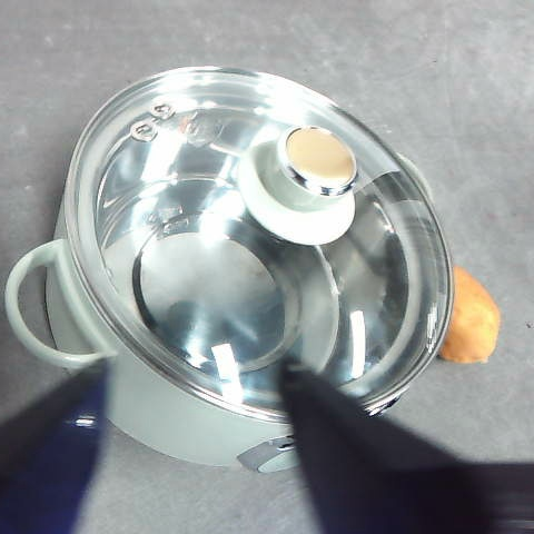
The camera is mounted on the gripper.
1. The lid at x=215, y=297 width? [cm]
Close to 23.7cm.
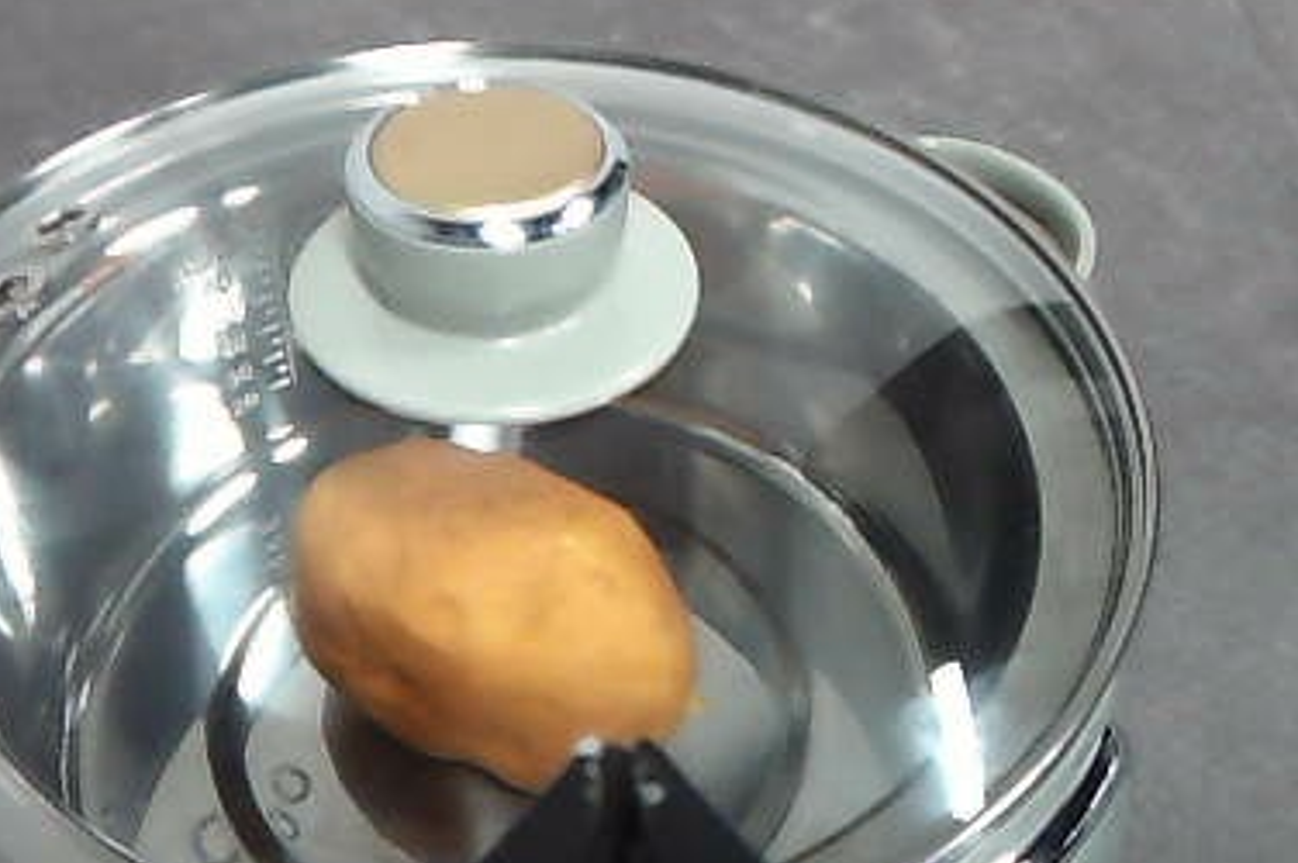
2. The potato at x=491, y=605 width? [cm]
Close to 6.2cm.
